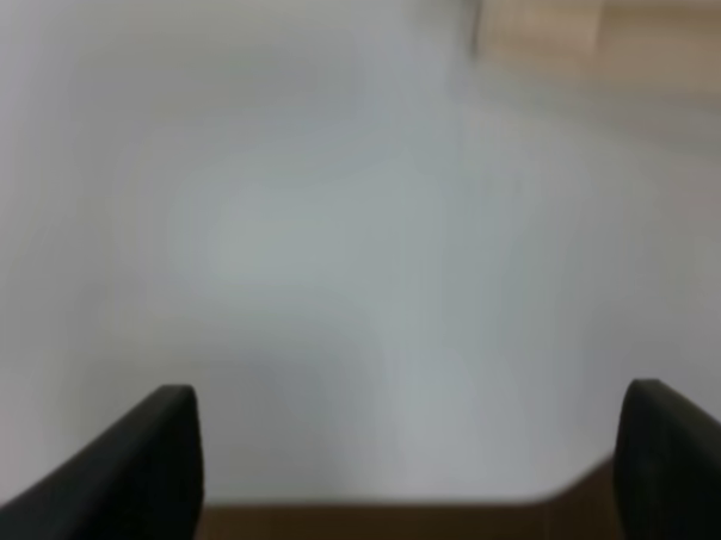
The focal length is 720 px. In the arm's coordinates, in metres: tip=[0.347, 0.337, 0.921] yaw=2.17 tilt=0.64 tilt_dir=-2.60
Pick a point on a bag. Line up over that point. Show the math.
Bag: at (621, 22)
Spot straight below the gripper: (375, 431)
Offset right in the image ≈ 0.110 m
Offset up in the image ≈ 0.179 m
Image right, in the arm's axes = (cos(yaw), sin(yaw)) = (cos(2.17), sin(2.17)) = (-0.564, 0.826)
Image up, in the arm's axes = (-sin(yaw), cos(yaw)) = (-0.826, -0.564)
Move = offset right × image right + offset up × image up = 0.110 × (-0.564, 0.826) + 0.179 × (-0.826, -0.564) = (-0.210, -0.010) m
New position = tip + move = (0.347, 0.337) + (-0.210, -0.010) = (0.137, 0.327) m
Length of the move = √((-0.210)² + (-0.010)²) = 0.210 m
Already lined up (within 0.02 m)? 0.210 ≥ 0.02, so no
